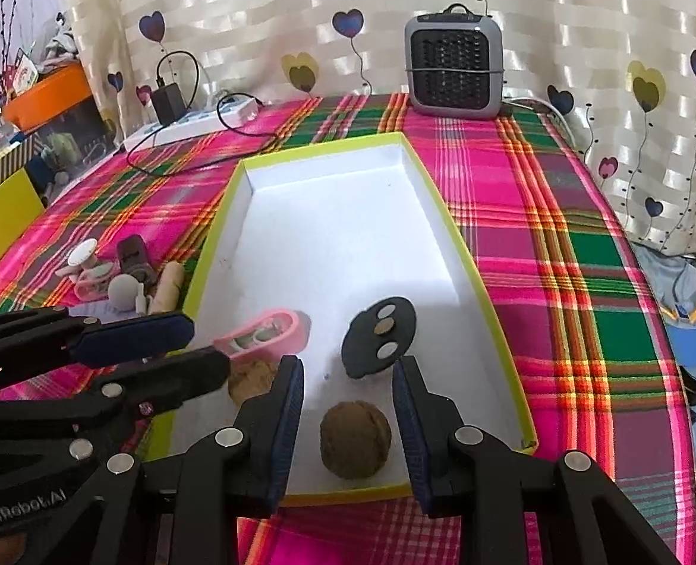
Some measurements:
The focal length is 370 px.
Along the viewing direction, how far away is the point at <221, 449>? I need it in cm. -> 7.4 cm
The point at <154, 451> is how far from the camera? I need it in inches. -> 5.0 in
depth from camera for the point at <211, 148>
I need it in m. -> 0.456 m
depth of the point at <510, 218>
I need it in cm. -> 25.1 cm
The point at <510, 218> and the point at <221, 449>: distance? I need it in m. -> 0.247 m
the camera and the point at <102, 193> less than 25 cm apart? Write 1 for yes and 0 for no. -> 0
